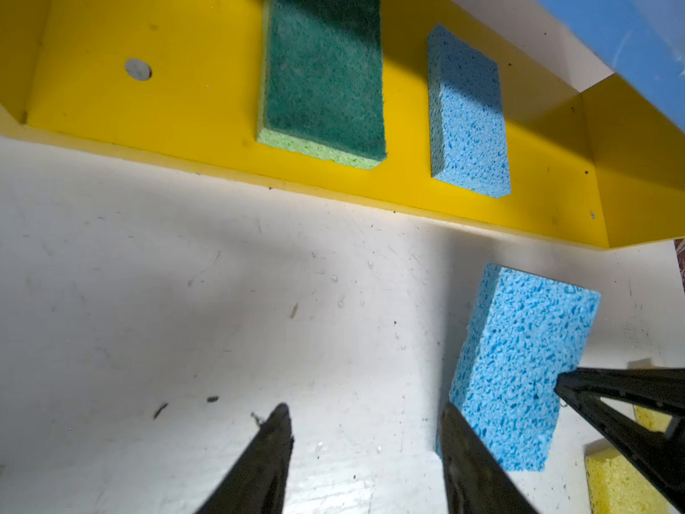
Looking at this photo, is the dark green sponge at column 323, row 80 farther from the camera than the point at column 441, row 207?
no
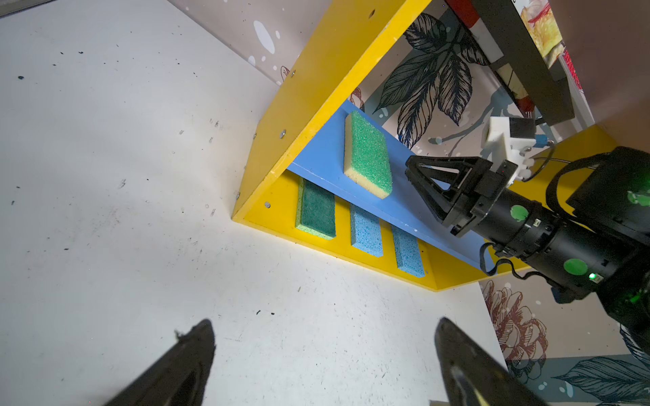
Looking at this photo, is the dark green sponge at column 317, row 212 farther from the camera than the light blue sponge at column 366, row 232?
no
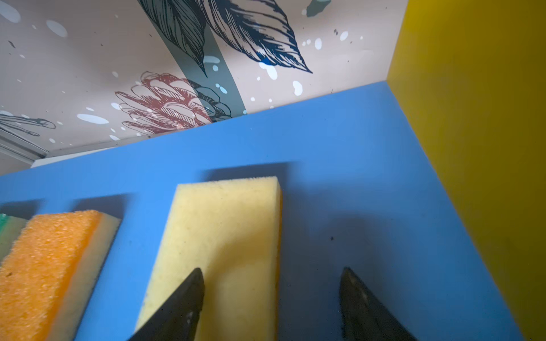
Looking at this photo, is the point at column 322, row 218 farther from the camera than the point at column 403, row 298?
yes
